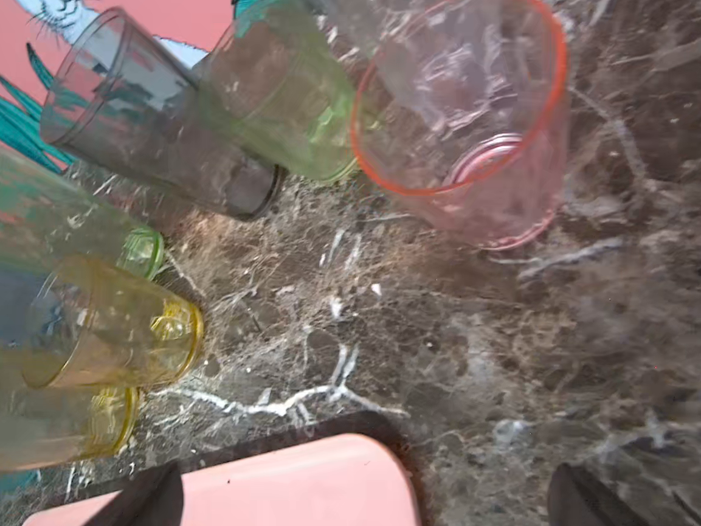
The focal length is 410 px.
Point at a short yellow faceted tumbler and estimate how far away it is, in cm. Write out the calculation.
Position in the image: (117, 331)
Edges: (113, 266), (113, 384)
Size in pixels = 384 - 266 = 118 px
True size ≈ 7.4 cm
Distance from the camera = focal length · true size / size in pixels = 410 · 7.4 / 118 = 25.7 cm
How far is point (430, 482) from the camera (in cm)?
20.2
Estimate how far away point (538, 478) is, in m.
0.179
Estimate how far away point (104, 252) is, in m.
0.356
